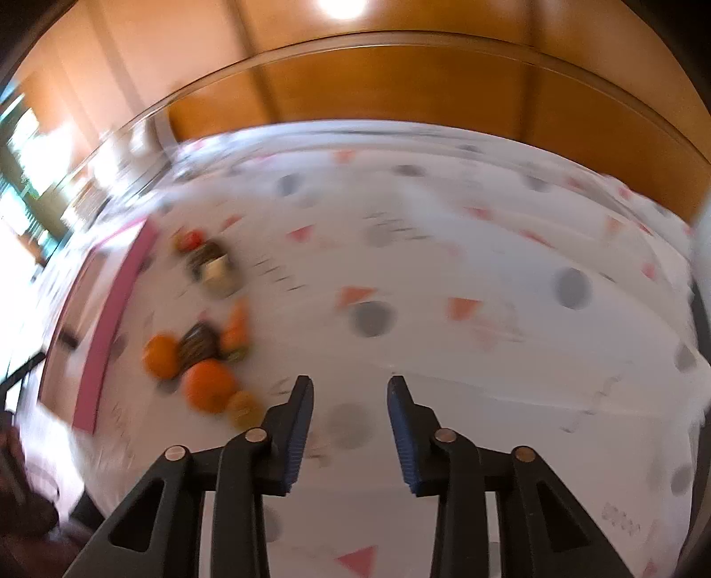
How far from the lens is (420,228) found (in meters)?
0.24

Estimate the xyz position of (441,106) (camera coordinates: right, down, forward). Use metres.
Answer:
(0.121, -0.269, 0.272)

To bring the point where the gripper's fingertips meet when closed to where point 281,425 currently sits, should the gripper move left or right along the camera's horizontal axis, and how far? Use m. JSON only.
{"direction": "left", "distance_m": 0.023}

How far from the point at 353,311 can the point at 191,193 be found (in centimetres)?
31.3

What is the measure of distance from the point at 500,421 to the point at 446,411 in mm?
39

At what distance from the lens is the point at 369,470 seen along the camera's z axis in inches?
5.86

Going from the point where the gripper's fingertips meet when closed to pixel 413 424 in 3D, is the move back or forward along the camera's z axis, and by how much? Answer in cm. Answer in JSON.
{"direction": "back", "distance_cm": 4.6}

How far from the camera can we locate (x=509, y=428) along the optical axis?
0.475 feet

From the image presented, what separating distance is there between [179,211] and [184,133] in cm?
28.0

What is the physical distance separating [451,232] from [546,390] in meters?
0.15

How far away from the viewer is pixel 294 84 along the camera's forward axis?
0.30m

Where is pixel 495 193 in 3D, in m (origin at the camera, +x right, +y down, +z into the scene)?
(0.143, -0.114, 0.223)

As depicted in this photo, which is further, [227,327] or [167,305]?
[167,305]

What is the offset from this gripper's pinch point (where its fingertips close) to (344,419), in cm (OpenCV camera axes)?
(-0.5, 3.4, 4.0)

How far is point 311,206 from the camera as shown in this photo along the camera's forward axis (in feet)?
0.91

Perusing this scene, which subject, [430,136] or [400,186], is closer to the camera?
[400,186]

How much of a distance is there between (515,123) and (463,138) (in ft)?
0.26

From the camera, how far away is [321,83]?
0.29 m

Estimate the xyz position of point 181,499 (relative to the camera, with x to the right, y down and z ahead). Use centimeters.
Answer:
(-4.3, 4.8, 4.7)

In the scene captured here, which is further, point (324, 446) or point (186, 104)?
point (186, 104)

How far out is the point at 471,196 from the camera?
23.0cm

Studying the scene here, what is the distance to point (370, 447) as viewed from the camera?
0.514 feet

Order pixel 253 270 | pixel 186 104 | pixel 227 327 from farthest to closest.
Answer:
pixel 186 104
pixel 253 270
pixel 227 327

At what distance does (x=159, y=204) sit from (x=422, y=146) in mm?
397

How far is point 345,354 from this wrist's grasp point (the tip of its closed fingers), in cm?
6.2

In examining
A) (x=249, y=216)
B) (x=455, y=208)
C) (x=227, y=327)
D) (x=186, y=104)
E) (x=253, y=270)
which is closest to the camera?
(x=227, y=327)

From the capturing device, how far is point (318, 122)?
34.0 cm
